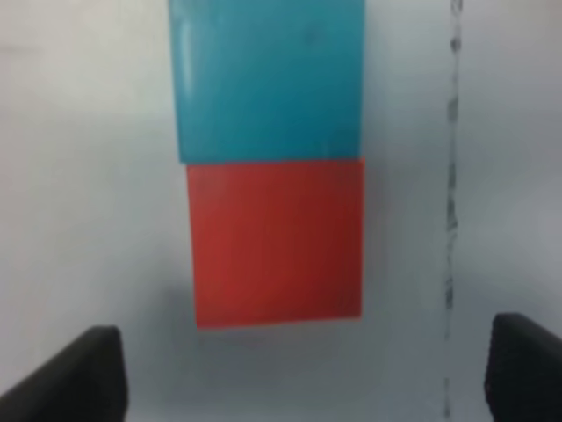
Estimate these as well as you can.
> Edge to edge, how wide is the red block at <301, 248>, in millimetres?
Approx. 40 millimetres
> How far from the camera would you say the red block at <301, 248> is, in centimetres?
Approx. 12.7 centimetres
